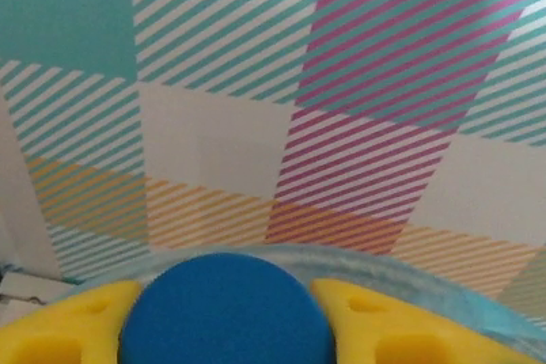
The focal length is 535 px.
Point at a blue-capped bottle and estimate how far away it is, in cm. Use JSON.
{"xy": [228, 348], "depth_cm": 7.3}
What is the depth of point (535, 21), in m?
0.23
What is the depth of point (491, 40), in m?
0.24
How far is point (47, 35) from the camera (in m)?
0.29
